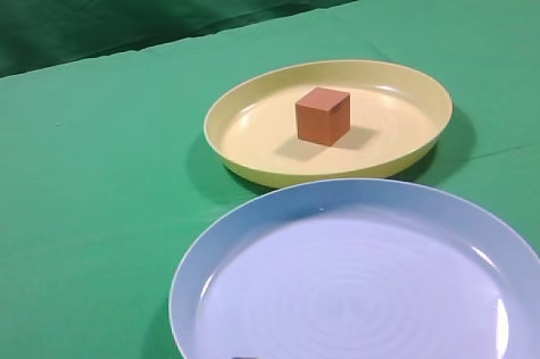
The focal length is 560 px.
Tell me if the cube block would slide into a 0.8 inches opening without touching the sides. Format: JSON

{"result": false}

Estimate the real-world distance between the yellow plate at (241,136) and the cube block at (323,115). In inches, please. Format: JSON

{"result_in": 3.1}

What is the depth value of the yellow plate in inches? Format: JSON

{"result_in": 19.2}

